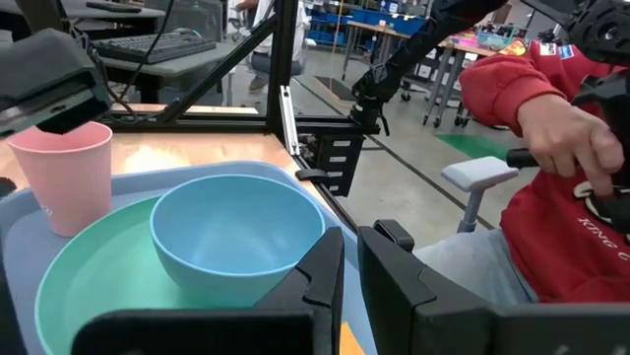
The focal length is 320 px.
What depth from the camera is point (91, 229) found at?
300mm

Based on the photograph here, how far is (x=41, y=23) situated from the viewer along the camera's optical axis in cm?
43.1

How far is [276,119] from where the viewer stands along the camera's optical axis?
2.241 ft

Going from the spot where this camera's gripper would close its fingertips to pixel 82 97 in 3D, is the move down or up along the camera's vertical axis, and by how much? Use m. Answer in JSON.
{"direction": "up", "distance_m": 0.057}

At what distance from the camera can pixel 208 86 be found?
60.9 centimetres

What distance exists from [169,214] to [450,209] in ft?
7.880

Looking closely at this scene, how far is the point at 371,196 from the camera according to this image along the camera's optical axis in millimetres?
2378

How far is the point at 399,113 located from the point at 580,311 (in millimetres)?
4702

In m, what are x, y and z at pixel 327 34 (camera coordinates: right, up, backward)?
(0.162, 2.543, -5.513)

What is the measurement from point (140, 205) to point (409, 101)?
5316mm

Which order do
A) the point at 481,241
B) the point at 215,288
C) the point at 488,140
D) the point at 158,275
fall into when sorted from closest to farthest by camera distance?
1. the point at 215,288
2. the point at 158,275
3. the point at 481,241
4. the point at 488,140

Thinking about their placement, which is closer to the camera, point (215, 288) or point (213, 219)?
point (215, 288)

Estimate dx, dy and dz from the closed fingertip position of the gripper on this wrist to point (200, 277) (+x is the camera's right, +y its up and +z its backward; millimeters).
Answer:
(-93, -49, -113)

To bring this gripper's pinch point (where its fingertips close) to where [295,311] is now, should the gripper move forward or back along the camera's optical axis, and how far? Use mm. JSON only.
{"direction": "back", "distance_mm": 73}

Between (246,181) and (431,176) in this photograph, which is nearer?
(246,181)

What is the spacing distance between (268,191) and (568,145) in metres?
0.316

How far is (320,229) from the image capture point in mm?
287

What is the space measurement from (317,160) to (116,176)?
451mm

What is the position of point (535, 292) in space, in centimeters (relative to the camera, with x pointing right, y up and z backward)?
(43.0, -21.9, -62.2)

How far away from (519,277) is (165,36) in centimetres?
118.4

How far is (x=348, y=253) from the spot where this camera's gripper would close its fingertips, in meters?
0.278

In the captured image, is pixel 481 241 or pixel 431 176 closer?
pixel 481 241

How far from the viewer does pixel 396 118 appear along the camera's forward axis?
4.270 metres

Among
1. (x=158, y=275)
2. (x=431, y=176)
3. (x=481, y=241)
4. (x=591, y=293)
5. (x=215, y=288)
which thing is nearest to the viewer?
(x=215, y=288)

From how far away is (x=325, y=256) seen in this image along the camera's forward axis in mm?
81

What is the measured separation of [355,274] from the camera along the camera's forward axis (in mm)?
359

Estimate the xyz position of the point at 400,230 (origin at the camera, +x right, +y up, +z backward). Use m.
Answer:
(0.093, -0.055, -0.359)
